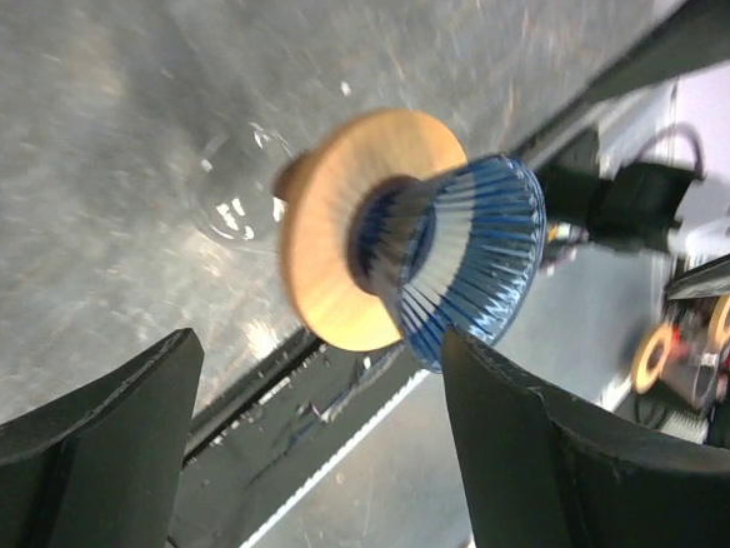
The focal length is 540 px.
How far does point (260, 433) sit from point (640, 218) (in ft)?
1.27

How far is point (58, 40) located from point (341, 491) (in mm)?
458

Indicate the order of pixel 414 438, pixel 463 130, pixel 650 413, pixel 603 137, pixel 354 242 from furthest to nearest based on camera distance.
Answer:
pixel 650 413, pixel 603 137, pixel 414 438, pixel 463 130, pixel 354 242

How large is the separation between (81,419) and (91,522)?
0.049 feet

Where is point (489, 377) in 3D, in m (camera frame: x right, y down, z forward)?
(0.024, 0.020, 0.109)

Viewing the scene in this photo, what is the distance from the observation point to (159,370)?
10.7 centimetres

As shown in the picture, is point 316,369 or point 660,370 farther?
point 660,370

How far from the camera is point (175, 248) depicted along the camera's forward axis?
1.136 feet

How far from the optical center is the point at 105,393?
0.305 feet

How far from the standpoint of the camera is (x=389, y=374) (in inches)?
20.97

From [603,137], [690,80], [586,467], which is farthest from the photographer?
[690,80]

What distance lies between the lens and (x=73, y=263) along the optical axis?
30.6 cm

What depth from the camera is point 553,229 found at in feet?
2.10

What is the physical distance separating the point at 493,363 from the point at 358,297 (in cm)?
15.2

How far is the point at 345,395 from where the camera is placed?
0.50 meters

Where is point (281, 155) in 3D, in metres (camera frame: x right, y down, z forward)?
(-0.060, -0.084, 0.380)

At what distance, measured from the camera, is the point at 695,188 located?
1.625 feet

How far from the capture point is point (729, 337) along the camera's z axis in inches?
38.89

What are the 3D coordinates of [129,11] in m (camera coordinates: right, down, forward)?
(-0.129, -0.144, 0.285)

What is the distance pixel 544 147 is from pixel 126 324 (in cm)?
46.2

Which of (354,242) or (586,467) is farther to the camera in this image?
(354,242)

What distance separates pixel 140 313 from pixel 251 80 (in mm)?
169

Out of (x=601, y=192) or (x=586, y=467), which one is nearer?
(x=586, y=467)
